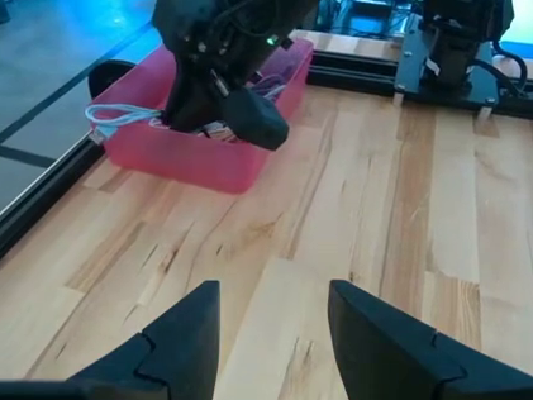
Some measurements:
the pink bin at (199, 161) L-R distance from jaws: 0.05m left
forward distance from the jaw tips along the gripper's axis to the pink bin: 0.31m
